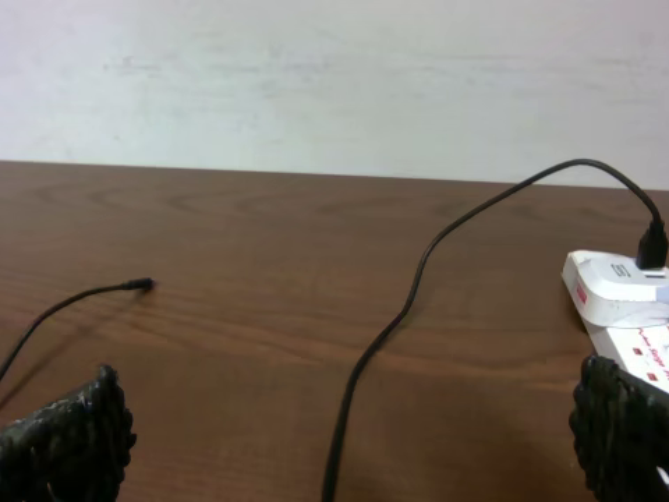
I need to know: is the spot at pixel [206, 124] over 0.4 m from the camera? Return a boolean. true
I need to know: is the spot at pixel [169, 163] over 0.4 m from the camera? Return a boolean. true
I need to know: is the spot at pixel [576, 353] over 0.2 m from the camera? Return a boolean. true
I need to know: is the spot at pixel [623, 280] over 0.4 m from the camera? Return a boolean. false
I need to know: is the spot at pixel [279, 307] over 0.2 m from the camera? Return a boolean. true
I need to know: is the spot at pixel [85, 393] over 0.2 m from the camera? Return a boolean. false
